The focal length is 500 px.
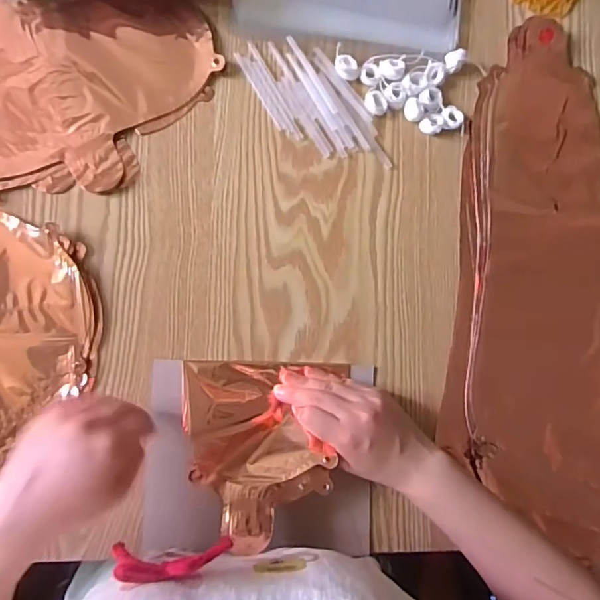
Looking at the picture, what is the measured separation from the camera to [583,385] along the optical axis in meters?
0.49

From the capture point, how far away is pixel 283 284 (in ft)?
1.47

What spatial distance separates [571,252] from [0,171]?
1.724 feet

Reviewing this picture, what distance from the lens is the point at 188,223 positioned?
440mm

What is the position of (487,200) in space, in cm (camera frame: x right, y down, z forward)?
(17.8, -9.4, 47.4)

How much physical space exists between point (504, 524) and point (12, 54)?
0.57 metres

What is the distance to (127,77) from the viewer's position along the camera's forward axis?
17.17 inches

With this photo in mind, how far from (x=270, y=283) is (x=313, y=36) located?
0.758 feet

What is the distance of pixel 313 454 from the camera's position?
1.338 feet

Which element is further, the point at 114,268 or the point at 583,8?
the point at 583,8

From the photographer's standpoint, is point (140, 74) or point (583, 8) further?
point (583, 8)

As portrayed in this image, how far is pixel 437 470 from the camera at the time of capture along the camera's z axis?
412mm

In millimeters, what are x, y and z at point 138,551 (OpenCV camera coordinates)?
(-136, 211, 418)

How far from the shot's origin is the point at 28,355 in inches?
16.34

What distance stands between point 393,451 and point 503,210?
24.8cm

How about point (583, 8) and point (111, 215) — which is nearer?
point (111, 215)

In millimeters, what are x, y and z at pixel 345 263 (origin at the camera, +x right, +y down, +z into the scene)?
(42, -33, 456)

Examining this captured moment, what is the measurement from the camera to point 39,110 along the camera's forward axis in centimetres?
42.3

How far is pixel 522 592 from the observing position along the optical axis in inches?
15.50

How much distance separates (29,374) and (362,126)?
1.186 feet

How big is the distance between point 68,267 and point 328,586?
31.3 cm
